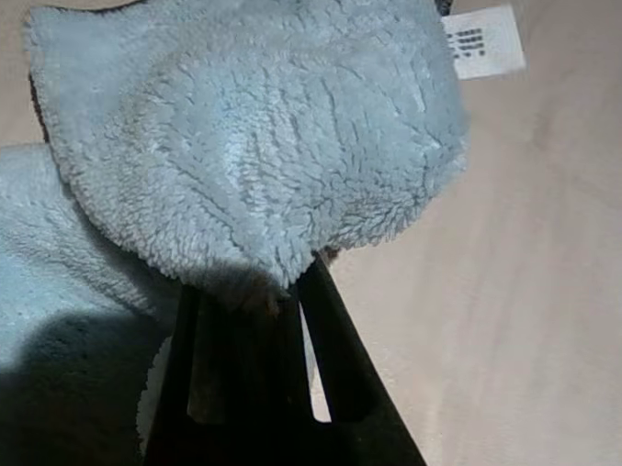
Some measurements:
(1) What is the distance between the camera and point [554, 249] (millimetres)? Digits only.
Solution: 209
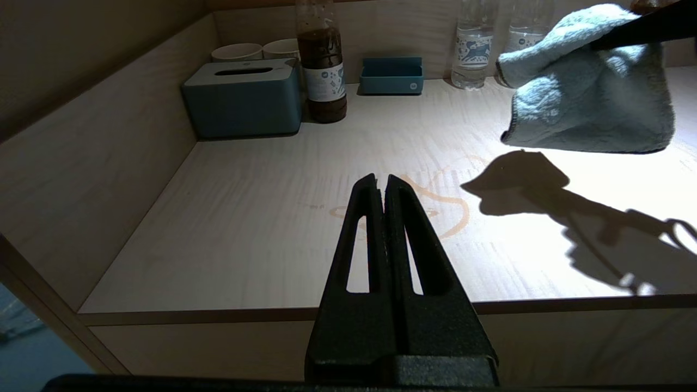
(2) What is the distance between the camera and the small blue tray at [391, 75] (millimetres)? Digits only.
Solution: 673
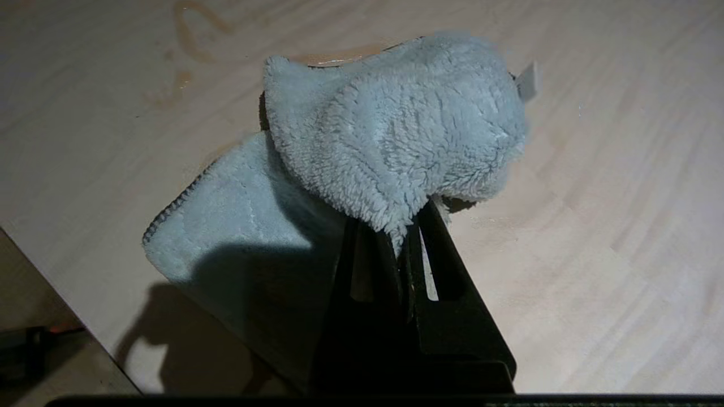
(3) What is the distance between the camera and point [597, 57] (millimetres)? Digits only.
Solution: 235
